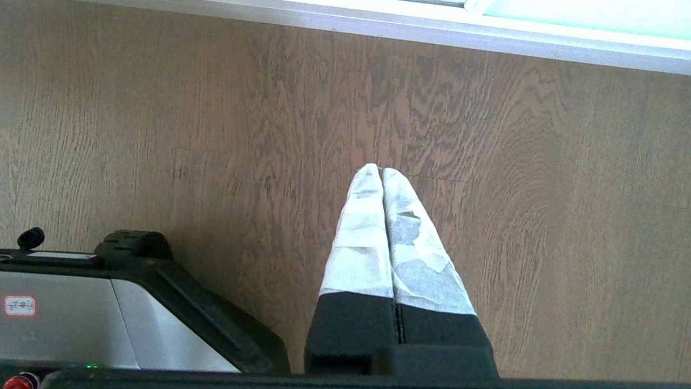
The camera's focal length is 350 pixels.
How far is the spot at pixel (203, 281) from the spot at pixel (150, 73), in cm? 35.9 cm
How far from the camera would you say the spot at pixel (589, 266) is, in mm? It's 596 mm away.
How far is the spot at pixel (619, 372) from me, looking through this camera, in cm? Estimated at 61.3 cm.
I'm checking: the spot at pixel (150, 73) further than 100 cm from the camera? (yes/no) No.
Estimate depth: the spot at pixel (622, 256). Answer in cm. Somewhere near 59.4 cm.
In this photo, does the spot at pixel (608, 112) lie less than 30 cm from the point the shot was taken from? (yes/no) No.
